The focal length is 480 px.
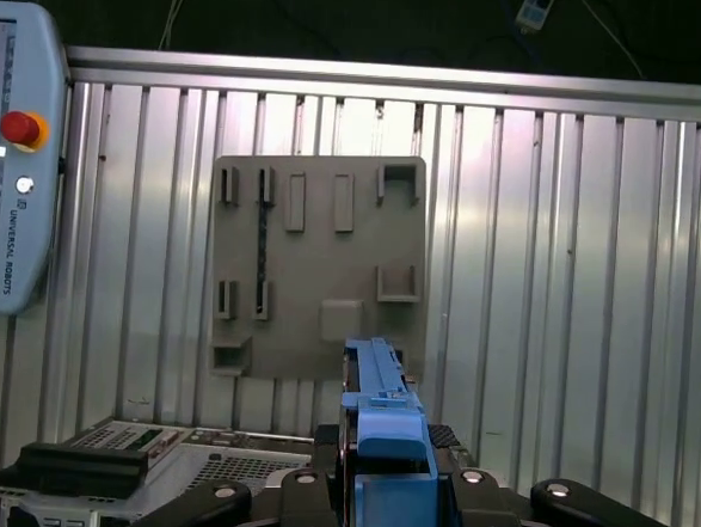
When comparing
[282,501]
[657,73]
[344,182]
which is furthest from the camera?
[657,73]

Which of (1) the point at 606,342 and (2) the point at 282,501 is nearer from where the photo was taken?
(2) the point at 282,501

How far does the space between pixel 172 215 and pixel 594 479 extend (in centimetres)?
49.2

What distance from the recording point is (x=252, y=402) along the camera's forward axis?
1.538ft

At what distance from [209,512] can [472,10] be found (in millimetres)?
1456

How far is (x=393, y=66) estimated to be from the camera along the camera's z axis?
471 millimetres

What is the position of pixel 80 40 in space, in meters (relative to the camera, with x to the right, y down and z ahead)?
(-0.787, -0.652, 1.366)

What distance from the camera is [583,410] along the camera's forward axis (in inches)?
18.03

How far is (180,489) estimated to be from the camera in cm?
33.3

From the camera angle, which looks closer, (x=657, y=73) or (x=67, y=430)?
(x=67, y=430)

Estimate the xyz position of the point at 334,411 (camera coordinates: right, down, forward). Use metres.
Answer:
(-0.015, 0.145, 0.463)

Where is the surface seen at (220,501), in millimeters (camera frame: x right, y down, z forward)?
(-27, 50, 98)

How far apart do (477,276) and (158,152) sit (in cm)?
34.5

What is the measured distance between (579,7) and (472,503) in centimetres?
151.9

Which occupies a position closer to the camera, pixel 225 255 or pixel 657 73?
pixel 225 255

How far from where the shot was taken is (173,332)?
1.556 ft

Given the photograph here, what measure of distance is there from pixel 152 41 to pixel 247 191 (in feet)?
3.797

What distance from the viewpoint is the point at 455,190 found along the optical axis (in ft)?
1.551

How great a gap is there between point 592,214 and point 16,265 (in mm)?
558

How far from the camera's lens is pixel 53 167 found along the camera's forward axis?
0.443 meters

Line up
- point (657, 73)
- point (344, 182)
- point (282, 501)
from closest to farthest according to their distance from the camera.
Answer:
point (282, 501) < point (344, 182) < point (657, 73)

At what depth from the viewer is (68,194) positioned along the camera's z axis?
0.481 m

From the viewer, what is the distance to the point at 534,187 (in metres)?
0.470
